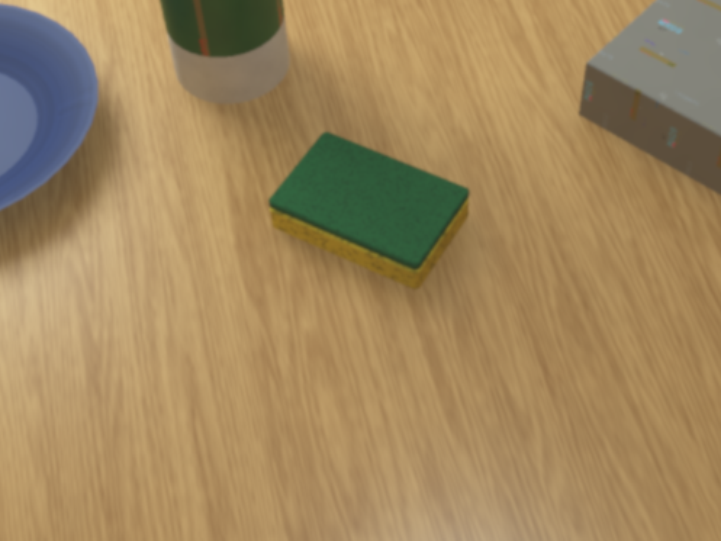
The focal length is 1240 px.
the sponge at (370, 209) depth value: 711 millimeters.
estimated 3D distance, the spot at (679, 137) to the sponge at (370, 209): 188 millimeters.
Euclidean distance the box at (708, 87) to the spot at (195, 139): 313 millimeters.
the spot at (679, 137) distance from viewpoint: 731 millimeters.
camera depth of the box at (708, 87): 730 millimeters.
